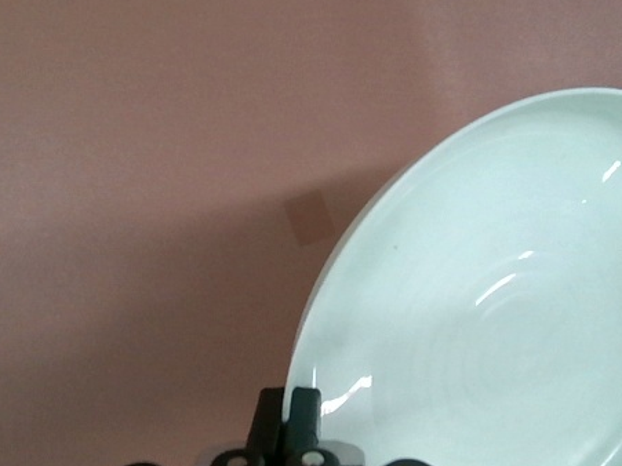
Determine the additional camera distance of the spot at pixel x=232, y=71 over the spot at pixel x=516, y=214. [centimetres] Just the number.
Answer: 15.3
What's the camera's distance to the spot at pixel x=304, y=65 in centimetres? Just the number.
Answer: 31.0
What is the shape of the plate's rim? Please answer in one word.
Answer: Round
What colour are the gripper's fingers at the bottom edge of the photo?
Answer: Black
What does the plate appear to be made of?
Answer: The plate appears to be made of a glossy glazed ceramic.
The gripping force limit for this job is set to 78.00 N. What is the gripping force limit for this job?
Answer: The gripping force limit for this job is 78.00 N.
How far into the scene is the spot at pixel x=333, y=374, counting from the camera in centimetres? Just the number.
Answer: 16.0
